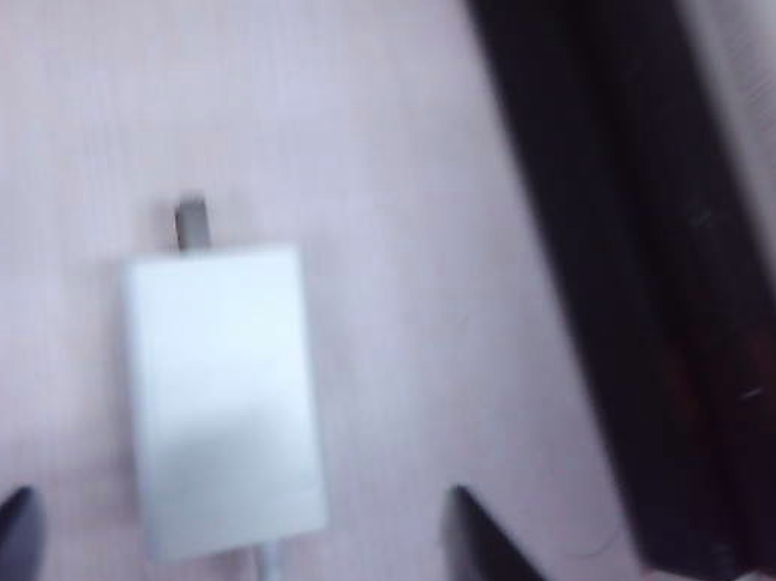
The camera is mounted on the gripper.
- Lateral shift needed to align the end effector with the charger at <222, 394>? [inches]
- My estimate is 0.5 in left.
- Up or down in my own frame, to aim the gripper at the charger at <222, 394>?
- Shift down.
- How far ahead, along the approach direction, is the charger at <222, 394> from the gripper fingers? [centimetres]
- About 5.1 cm along the axis.
